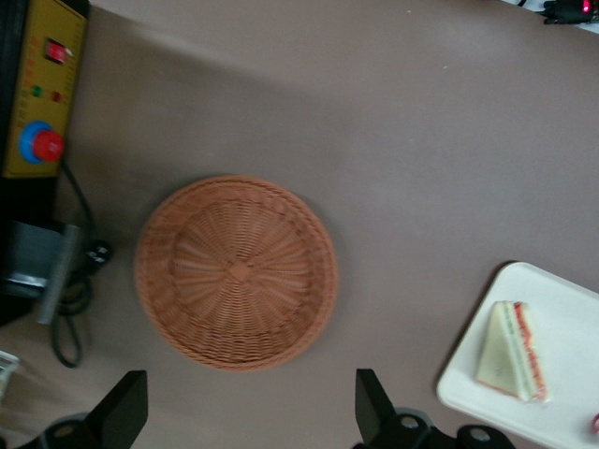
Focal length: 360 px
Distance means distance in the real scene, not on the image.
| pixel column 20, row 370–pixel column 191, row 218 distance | 40.8 centimetres |
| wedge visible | yes |
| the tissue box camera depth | not in this picture |
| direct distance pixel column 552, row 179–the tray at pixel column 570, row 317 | 22.3 centimetres |
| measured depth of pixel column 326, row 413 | 61.1 centimetres |
